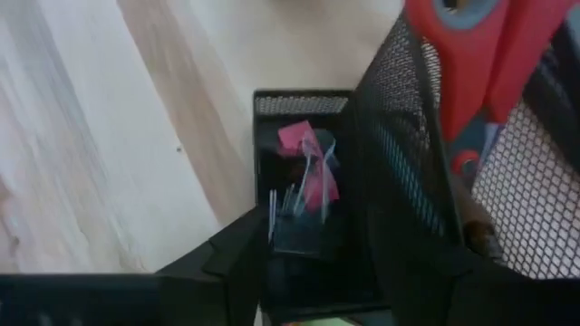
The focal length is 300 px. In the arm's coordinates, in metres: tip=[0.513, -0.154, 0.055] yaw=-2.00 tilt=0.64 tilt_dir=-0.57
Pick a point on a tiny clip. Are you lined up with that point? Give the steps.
Tiny clip: at (294, 230)
Spot straight below the gripper: (299, 225)
Error right in the picture ≈ -0.002 m
Error up in the picture ≈ -0.003 m
Picture right, in the arm's axes = (cos(yaw), sin(yaw)) = (cos(-2.00), sin(-2.00)) = (-0.416, -0.909)
Picture up, in the arm's axes = (-sin(yaw), cos(yaw)) = (0.909, -0.416)
Move = error right × picture right + error up × picture up = -0.002 × (-0.416, -0.909) + (-0.003) × (0.909, -0.416) = (-0.002, 0.003) m
Goal = tip + move = (0.513, -0.154) + (-0.002, 0.003) = (0.511, -0.151) m
Length of the move = √((-0.002)² + 0.003²) = 0.004 m
Lined up (within 0.02 m)? 0.004 < 0.02, so yes
